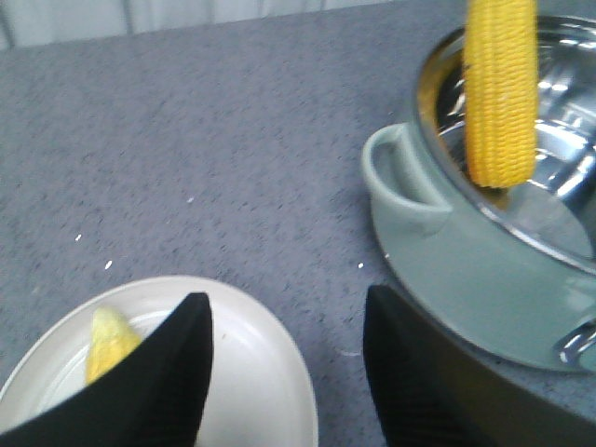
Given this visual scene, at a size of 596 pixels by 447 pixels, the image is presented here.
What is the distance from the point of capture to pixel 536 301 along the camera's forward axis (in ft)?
0.840

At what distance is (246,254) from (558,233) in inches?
9.95

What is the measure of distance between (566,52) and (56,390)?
44.4 cm

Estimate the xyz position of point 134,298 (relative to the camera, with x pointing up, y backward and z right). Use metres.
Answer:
(-0.066, -0.319, -0.105)

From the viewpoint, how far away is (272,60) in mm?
521

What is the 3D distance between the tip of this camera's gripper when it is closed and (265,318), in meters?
0.192

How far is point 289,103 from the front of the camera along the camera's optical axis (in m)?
0.479

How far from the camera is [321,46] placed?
54.4 cm

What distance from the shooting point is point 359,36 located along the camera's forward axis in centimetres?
56.0

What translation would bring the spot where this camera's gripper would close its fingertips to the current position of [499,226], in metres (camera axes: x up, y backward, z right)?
(0.018, -0.122, 0.112)

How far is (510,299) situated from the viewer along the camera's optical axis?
0.873ft

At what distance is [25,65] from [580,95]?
529 mm

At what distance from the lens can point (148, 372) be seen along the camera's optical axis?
7.7 cm

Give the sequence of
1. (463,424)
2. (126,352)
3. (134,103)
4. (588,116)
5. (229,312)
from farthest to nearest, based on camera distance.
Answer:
1. (134,103)
2. (588,116)
3. (229,312)
4. (126,352)
5. (463,424)

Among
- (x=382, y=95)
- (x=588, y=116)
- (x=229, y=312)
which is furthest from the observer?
(x=382, y=95)

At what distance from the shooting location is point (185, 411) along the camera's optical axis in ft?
0.293

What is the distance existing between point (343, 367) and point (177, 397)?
0.256 m

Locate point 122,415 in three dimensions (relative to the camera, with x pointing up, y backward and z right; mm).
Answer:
(-30, -64, -23)

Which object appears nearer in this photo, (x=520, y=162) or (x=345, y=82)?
(x=520, y=162)

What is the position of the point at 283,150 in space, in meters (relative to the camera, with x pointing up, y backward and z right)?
(0.051, -0.438, -0.003)

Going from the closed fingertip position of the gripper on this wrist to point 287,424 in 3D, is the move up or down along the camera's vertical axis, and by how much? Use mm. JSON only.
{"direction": "down", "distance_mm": 106}

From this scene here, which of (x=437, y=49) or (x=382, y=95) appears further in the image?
(x=382, y=95)

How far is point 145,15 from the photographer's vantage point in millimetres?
536

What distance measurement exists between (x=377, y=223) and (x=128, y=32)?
379mm

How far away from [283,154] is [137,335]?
0.212 meters

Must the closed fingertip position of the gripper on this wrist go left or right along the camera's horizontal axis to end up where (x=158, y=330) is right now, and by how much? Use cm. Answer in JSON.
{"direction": "left", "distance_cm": 2.6}

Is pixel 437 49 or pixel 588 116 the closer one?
pixel 437 49
